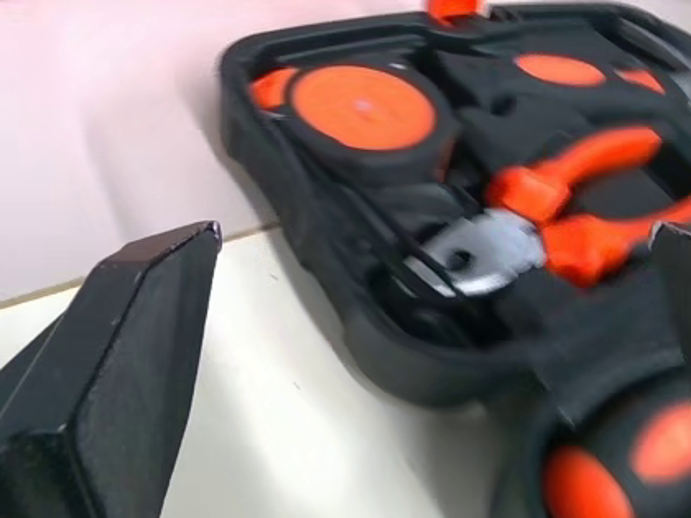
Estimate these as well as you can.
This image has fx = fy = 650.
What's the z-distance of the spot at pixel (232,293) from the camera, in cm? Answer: The camera is 17.8 centimetres from the spot at pixel (232,293).
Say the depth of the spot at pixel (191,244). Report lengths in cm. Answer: Looks like 9.3 centimetres.
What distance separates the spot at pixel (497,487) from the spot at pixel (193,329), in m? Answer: Roughly 0.084 metres in a straight line.
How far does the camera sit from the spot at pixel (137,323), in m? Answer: I'd estimate 0.074 metres.
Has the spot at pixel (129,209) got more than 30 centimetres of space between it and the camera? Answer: No.
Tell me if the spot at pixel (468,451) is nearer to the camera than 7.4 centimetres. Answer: No.
